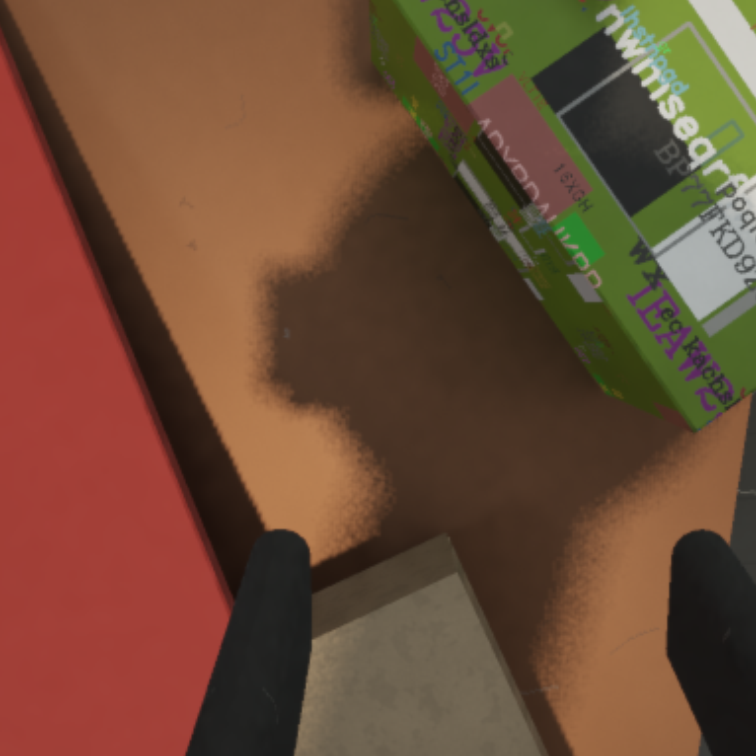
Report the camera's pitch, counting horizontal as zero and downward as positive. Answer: 85°
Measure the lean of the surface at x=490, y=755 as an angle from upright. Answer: 90°
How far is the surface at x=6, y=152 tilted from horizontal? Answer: 11°
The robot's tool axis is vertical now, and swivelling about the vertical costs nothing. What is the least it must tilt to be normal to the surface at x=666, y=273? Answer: 0°
